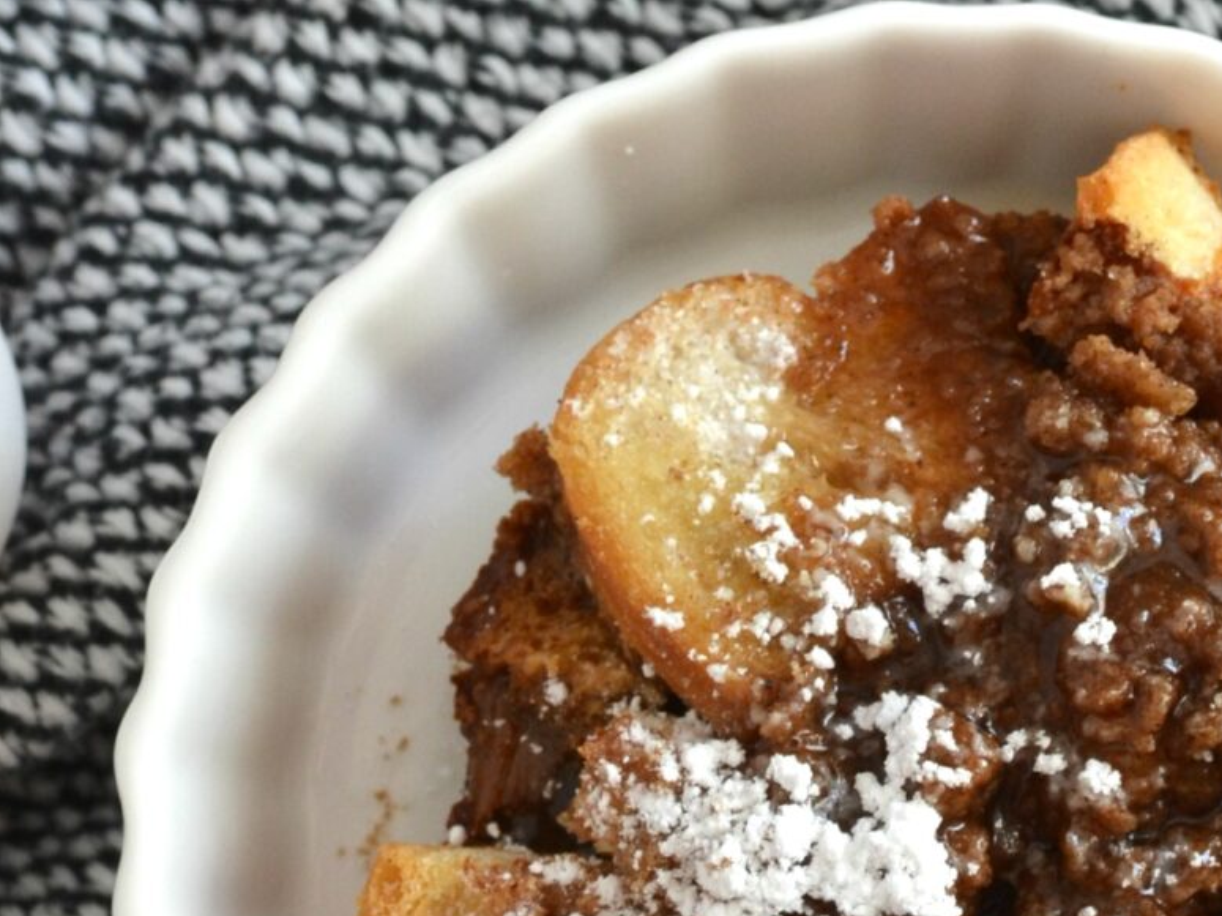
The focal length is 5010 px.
In the real world, how long is the toasted bread cube seen at [694, 491]?
Answer: 0.034 m
Quick check: how far is the white fluted ramekin seen at [376, 744] from the toasted bread cube seen at [694, 491]?
Answer: 0.049 m
